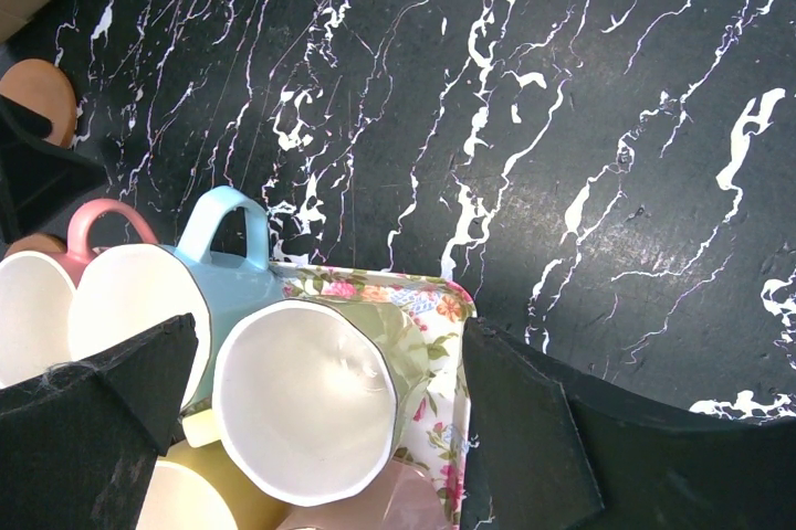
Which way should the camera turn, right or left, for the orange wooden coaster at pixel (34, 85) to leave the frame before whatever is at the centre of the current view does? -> right
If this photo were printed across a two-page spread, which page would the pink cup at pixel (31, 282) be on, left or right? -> left
